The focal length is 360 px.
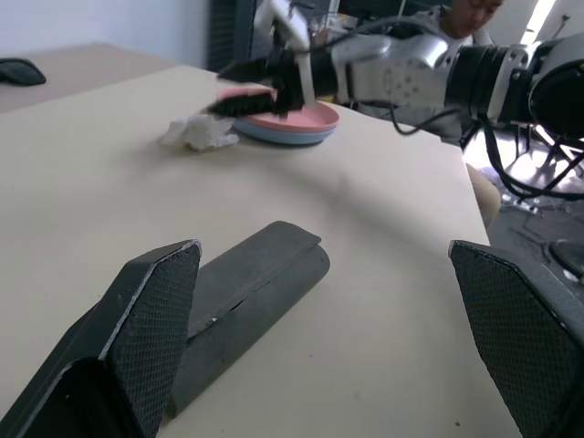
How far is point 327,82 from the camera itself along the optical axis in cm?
36.4

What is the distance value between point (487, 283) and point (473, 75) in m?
0.288

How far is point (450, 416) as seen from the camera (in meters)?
0.217

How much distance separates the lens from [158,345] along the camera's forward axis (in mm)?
72

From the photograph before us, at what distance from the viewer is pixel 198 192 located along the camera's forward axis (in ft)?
1.245

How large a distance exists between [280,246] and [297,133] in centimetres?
29.8

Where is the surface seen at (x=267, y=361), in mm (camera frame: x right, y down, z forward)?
(-17, 91, 229)

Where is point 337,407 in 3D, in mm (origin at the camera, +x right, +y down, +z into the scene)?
(25, 111, 211)

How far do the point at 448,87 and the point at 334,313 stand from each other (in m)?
0.224

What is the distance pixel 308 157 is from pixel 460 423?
368 mm

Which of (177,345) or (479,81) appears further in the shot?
(479,81)

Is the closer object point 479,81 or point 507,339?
point 507,339

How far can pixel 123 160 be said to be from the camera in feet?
1.343

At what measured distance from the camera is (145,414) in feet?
0.216

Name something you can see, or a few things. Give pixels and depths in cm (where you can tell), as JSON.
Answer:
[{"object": "light blue plate", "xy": [274, 135], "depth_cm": 51.4}, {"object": "pink plate", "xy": [305, 116]}]

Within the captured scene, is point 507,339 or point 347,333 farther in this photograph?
point 347,333

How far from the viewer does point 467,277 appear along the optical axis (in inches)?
3.67

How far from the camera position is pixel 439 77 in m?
0.321
